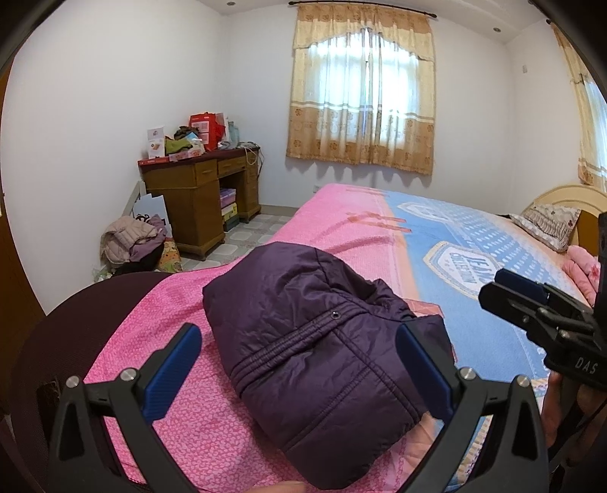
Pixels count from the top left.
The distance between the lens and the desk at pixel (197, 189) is 1.5 metres.
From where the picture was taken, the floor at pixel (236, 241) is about 2.0 metres away.
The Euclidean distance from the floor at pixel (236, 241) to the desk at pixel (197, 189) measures 0.7 metres.
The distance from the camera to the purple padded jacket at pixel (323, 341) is 0.2 metres.
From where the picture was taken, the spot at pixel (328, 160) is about 2.1 metres away.
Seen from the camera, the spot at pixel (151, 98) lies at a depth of 1.3 metres.
